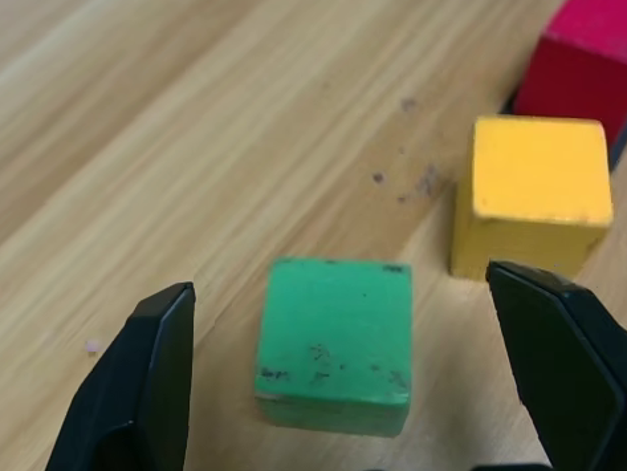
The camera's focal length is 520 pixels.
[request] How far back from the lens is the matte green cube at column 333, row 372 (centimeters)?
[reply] 12.2 cm.
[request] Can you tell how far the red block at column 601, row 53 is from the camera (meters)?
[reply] 0.161 m.
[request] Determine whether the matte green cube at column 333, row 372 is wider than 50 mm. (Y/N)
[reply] N.
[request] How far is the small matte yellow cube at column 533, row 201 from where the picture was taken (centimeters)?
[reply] 14.0 cm.
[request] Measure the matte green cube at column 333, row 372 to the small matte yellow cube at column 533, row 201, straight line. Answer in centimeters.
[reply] 7.2 cm.
